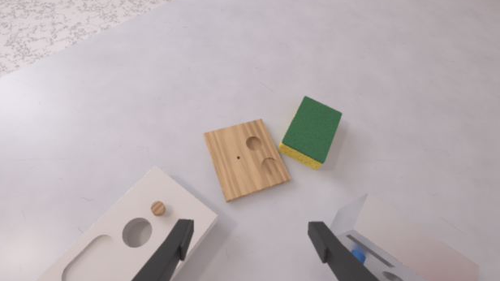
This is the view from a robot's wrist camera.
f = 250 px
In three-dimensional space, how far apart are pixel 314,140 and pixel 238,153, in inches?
4.8 inches.
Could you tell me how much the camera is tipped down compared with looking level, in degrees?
59 deg.
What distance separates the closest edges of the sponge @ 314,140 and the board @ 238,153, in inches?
0.2 inches.
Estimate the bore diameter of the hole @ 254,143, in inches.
1.0 inches.
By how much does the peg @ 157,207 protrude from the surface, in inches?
0.5 inches.
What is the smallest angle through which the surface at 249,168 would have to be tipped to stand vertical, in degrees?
90 deg.
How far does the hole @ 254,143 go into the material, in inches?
0.4 inches.
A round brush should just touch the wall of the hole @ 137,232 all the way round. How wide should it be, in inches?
1.3 inches.
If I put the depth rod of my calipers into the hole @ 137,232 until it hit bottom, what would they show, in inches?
0.9 inches.
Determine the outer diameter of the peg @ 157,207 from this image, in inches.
0.6 inches.
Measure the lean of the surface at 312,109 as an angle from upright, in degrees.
90 deg.
